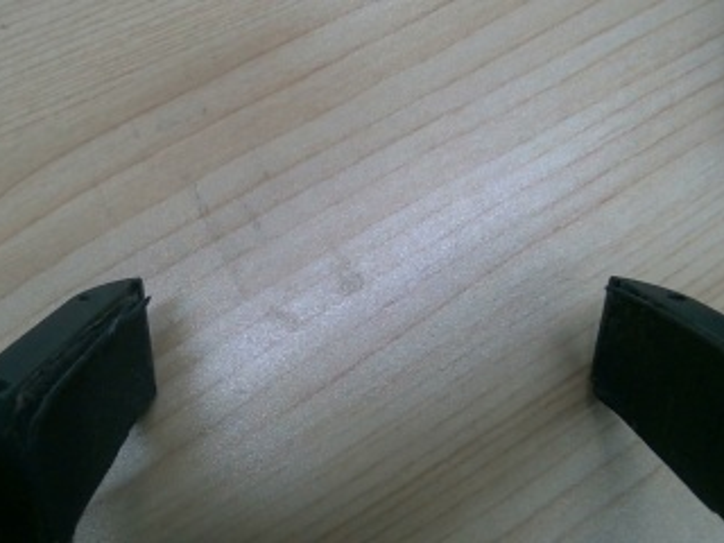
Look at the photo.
The estimated depth of the spot at pixel (x=184, y=195) from the camera is 109 mm.
The scene depth at the spot at pixel (x=460, y=390) is 101 mm.
Relative to the camera, the spot at pixel (x=243, y=132) sits at a depth of 115 mm.
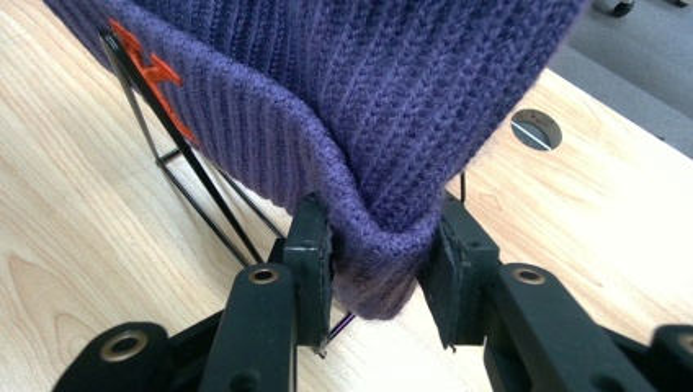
The estimated depth of the spot at pixel (x=553, y=193) from the camera is 301 mm.
The scene depth at the spot at pixel (x=648, y=74) is 1256 mm.
Relative to the camera, the spot at pixel (x=661, y=46) sits at a depth of 1332 mm.
